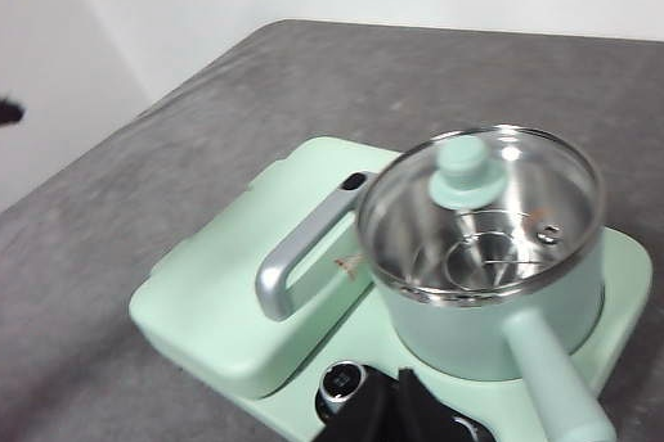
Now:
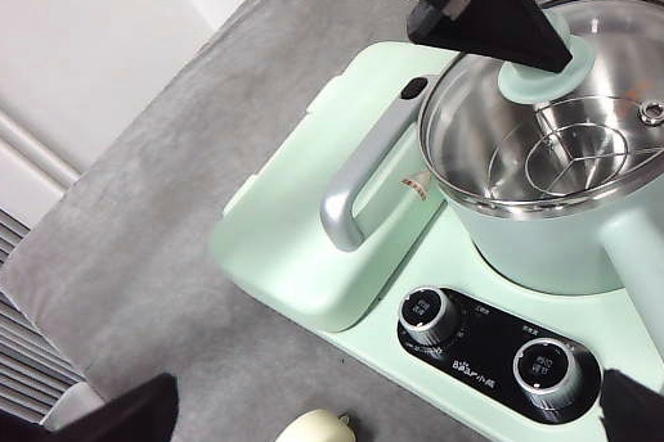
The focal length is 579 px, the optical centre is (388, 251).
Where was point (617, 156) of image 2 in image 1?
[520, 263]
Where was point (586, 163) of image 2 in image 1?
[495, 266]
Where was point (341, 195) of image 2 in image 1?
[278, 268]
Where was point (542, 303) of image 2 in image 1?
[451, 386]
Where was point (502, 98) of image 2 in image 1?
[430, 200]
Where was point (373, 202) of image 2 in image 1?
[306, 277]
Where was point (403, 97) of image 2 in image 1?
[342, 187]
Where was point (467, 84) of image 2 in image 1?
[401, 184]
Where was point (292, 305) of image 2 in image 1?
[213, 368]
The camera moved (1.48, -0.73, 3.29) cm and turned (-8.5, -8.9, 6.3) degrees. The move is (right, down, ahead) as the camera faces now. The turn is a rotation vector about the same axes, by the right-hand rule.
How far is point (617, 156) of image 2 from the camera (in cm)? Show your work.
Same point in image 1: (520, 263)
Lens distortion: small
Corrected for the turn = (520, 263) rotated by (8.5, 8.9, -6.3) degrees = (616, 154)
Shift in y = 154 - 156 = -2 px, too small to triangulate
Estimated depth ~ 30.6 cm
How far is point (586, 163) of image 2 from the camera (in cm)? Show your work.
Same point in image 1: (495, 266)
Lens distortion: small
Corrected for the turn = (495, 266) rotated by (8.5, 8.9, -6.3) degrees = (589, 161)
Shift in x = 589 - 586 = 3 px, too small to triangulate
Estimated depth ~ 32.3 cm
